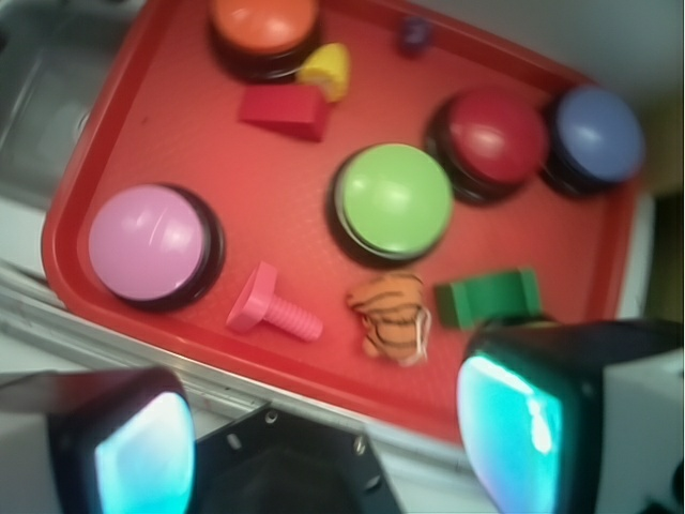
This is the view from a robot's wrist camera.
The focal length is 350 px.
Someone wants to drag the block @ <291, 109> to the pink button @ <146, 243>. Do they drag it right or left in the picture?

left

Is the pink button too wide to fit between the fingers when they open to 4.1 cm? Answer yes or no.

yes

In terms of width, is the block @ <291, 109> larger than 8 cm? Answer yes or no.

no

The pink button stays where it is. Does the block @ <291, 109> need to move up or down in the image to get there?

down

